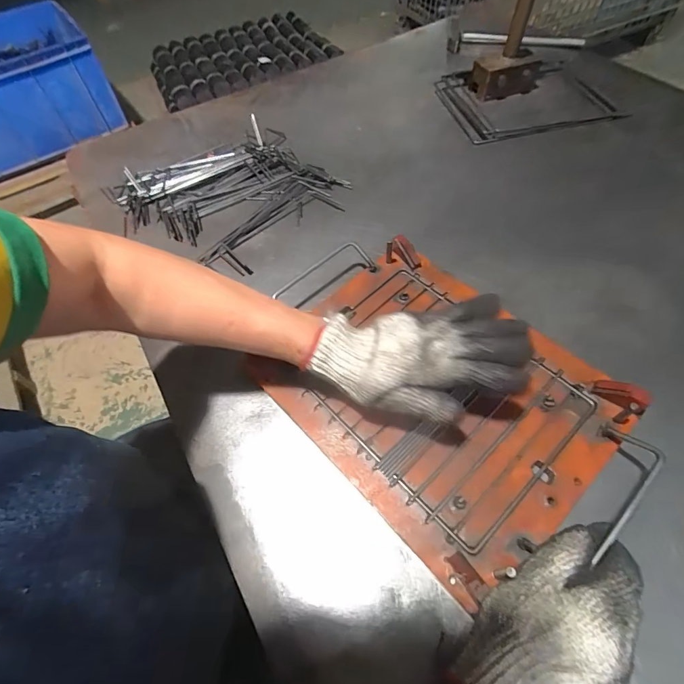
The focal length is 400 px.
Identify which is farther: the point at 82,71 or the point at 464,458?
the point at 82,71

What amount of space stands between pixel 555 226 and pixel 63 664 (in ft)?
2.087

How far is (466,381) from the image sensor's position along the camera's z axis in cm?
32.4

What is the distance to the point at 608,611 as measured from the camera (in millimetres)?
247

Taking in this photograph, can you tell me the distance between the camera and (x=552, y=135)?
644 mm

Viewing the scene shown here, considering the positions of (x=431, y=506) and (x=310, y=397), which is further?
(x=310, y=397)

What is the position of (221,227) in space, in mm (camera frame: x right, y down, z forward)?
(-174, -166, 569)

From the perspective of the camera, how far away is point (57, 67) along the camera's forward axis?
162.8cm

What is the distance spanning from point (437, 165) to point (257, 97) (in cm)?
43.0

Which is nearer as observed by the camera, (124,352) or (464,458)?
(464,458)

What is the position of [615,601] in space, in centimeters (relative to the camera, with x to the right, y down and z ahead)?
(17.1, 16.3, 25.1)

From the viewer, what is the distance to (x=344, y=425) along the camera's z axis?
38.2 cm

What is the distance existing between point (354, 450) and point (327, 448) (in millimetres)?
26

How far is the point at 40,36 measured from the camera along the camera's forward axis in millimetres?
1869

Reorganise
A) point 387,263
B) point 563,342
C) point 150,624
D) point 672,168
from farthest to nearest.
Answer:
point 672,168, point 387,263, point 563,342, point 150,624

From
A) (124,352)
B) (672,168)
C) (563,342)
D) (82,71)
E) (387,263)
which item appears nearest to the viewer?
(563,342)

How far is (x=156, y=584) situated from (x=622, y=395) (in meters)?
0.401

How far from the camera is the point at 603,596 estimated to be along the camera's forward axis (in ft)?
0.831

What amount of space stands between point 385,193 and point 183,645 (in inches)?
21.95

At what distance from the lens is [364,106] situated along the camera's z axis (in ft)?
2.437

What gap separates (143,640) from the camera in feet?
0.719

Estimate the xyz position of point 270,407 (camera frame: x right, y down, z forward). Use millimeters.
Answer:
(-75, 69, 414)

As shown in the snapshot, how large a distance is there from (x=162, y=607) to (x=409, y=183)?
568mm
